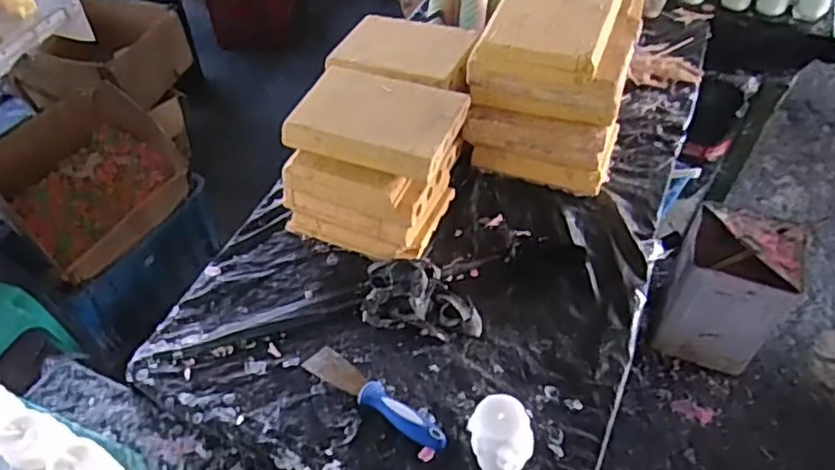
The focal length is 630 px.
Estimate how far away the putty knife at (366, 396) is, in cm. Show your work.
Edges: (316, 352), (442, 449)
Real size parallel to the image plane ~ 19.9 cm
Size in pixels = sqrt((442 - 316)**2 + (449 - 352)**2) = 159 px
Distance from the camera = focal length * real size / size in pixels = 630 * 19.9 / 159 = 78.8 cm
